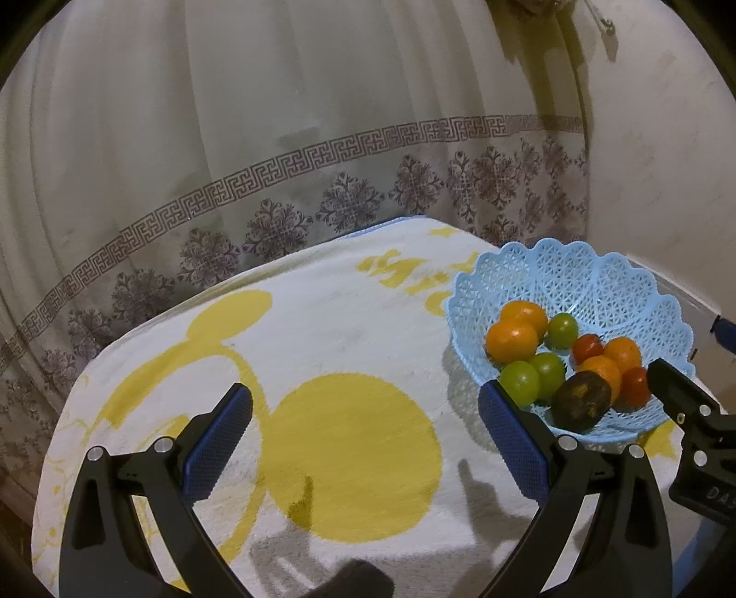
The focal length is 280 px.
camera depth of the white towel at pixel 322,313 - 34 cm
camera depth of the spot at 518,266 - 25 cm
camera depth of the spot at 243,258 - 53 cm
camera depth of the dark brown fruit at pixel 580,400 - 12 cm
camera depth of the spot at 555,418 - 13 cm
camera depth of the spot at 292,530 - 14 cm
